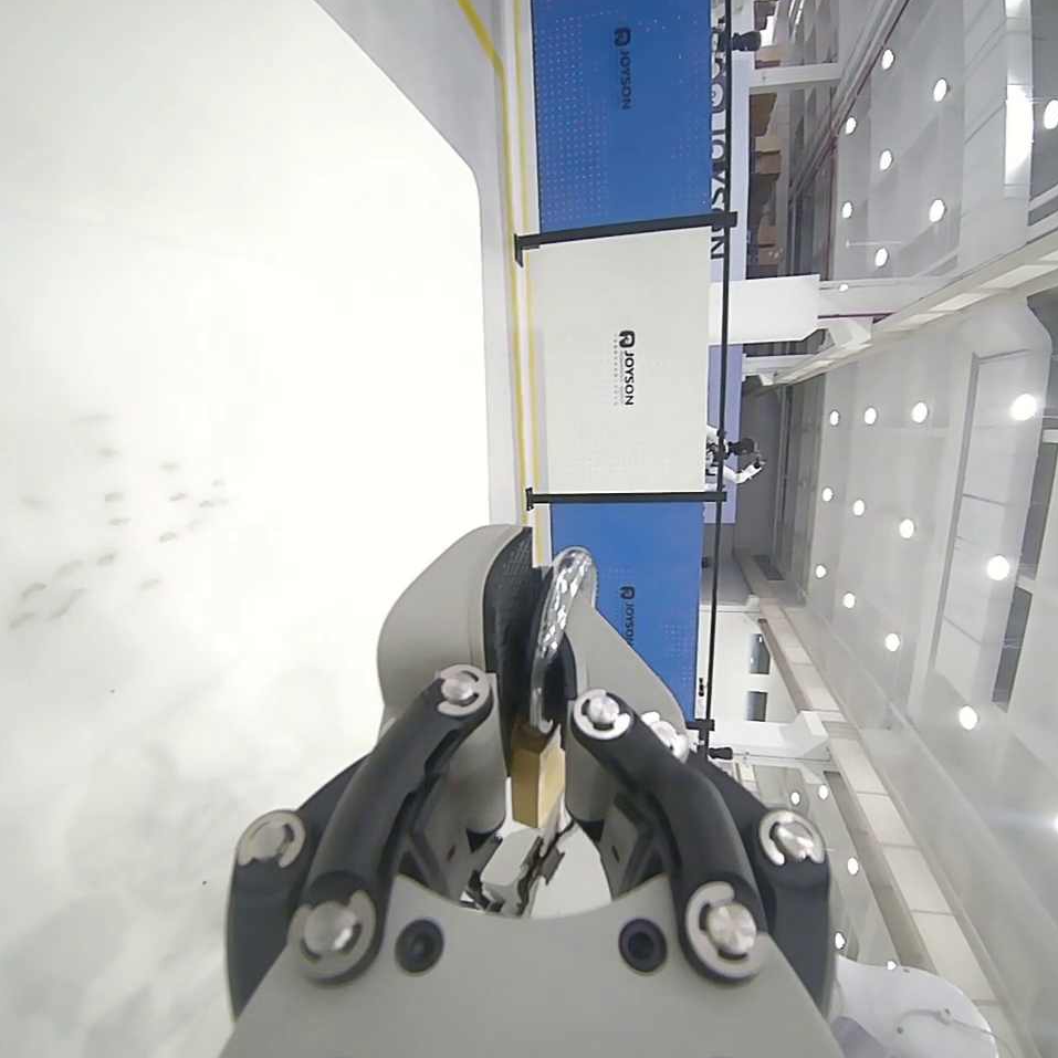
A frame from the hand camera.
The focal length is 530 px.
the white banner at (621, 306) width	101.1 centimetres.
